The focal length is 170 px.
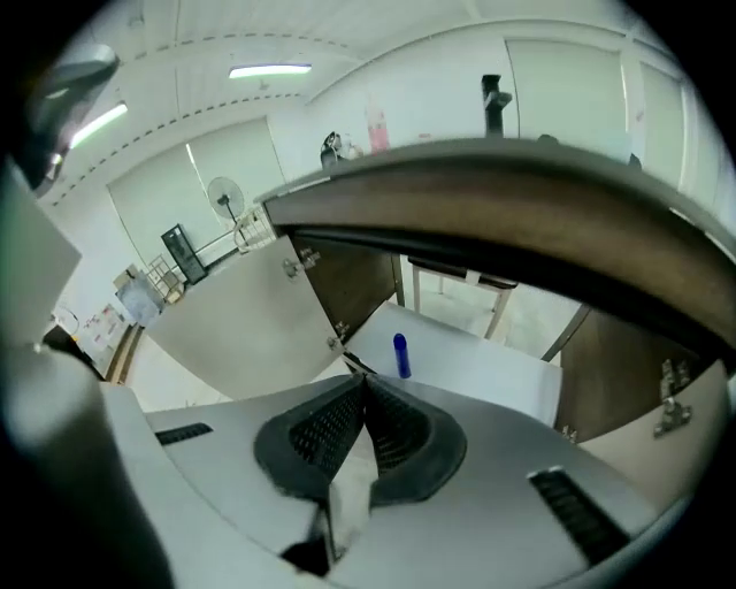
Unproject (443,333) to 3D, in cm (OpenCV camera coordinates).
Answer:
(27.0, 14.6, 57.9)

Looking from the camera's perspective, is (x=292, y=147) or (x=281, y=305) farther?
(x=292, y=147)

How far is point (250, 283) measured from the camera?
317mm

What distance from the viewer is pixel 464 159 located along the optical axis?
86mm

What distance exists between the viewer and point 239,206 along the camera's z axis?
2501 millimetres

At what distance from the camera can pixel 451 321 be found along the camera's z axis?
90.8 cm

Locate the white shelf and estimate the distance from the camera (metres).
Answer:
(483, 369), 0.453 metres

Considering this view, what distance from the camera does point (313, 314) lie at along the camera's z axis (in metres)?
0.465

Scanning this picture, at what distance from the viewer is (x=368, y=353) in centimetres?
59.5

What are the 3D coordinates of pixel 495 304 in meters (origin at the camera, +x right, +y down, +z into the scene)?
(0.759, 0.072, 0.892)

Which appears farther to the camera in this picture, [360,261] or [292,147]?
[292,147]

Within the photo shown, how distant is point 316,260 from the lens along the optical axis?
43.9cm

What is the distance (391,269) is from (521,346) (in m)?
0.815

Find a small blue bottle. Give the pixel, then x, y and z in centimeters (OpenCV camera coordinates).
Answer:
[401,356], at (8.9, 16.8, 43.2)

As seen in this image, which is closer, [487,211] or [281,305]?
[487,211]

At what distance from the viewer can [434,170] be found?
10.4 centimetres

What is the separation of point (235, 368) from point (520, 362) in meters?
0.808

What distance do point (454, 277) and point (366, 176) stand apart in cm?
51.5

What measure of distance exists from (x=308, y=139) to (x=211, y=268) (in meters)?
3.537
